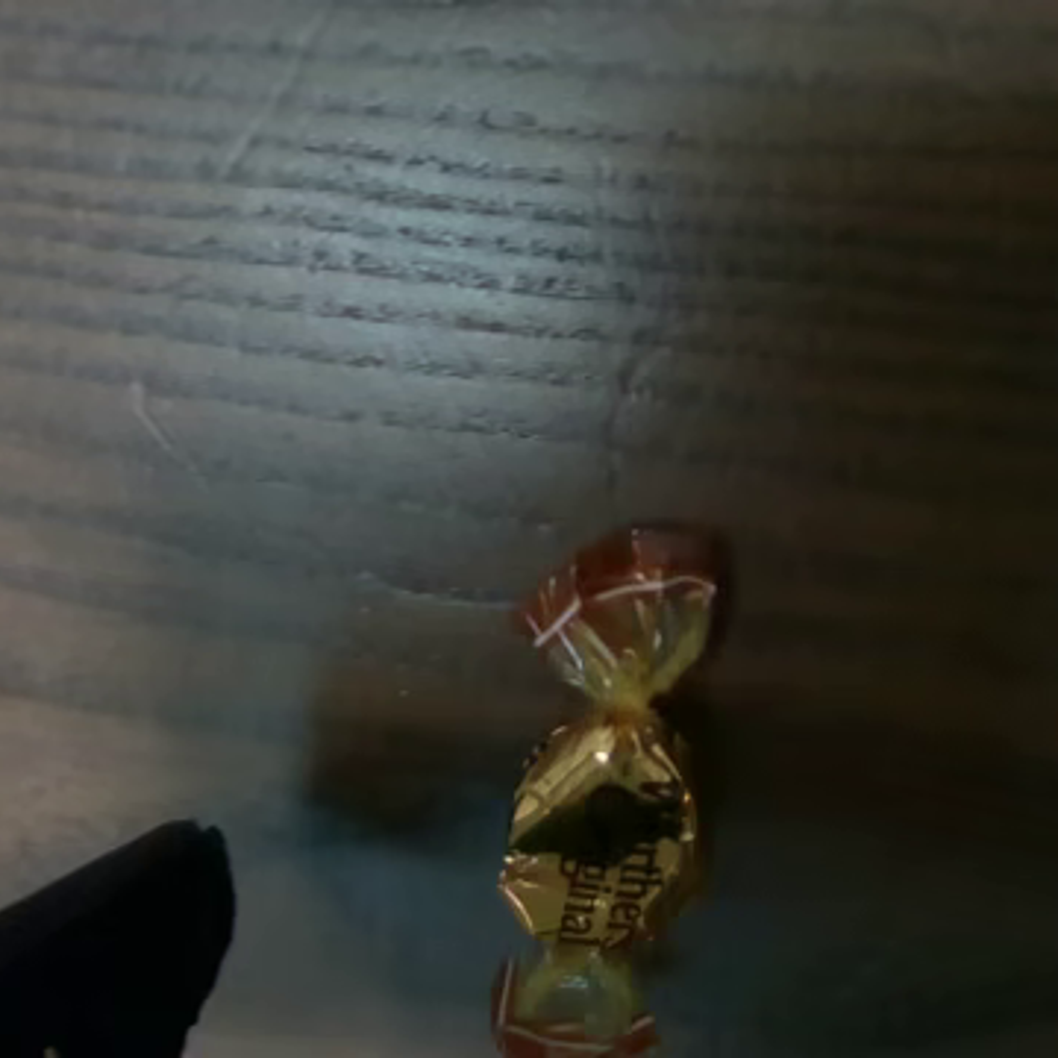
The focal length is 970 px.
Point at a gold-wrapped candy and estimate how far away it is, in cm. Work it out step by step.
Location: (615, 615)
Opposite edges: (522, 787), (695, 800)
Apparent span = √((695 - 522)² + (800 - 787)²) = 173 px
Actual span ≈ 1.7 cm
Depth = focal length × actual span / apparent span = 970 × 1.7 / 173 = 9.5 cm
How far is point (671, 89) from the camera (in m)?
0.088
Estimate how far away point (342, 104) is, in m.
0.090
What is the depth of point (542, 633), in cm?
9.4
